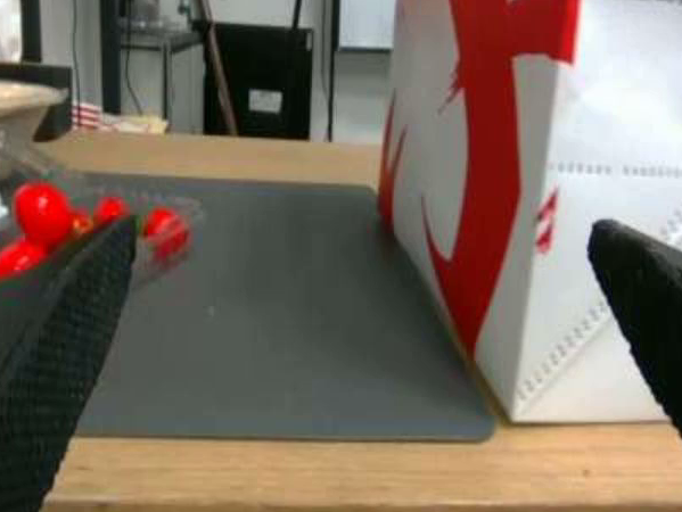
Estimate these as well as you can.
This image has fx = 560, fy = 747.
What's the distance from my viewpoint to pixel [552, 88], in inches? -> Estimated at 9.2 inches.
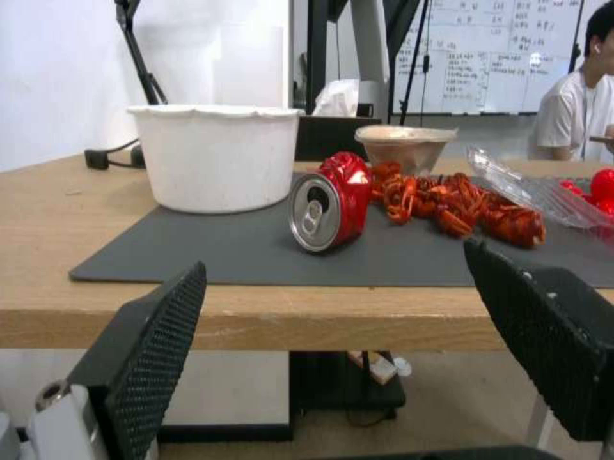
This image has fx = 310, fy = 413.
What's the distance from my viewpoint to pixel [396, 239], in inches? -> Estimated at 12.6 inches.
